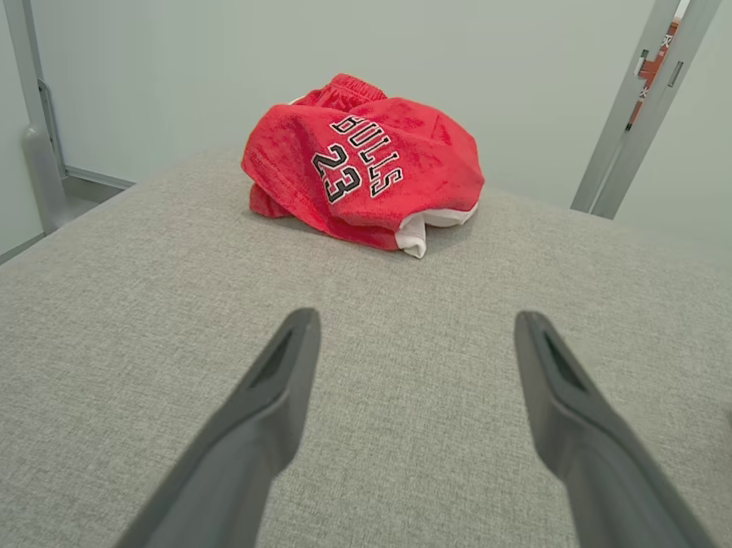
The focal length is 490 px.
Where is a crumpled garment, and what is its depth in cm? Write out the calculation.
Location: (362, 175)
Edge pixels: (254, 129), (478, 200)
Apparent size = √((478 − 254)² + (200 − 129)²) = 235 px
Actual size ≈ 17.2 cm
Depth = focal length × actual size ÷ apparent size = 490 × 17.2 ÷ 235 = 35.9 cm
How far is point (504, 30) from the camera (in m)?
0.711
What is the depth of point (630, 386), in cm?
29.1
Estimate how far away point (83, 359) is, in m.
0.247
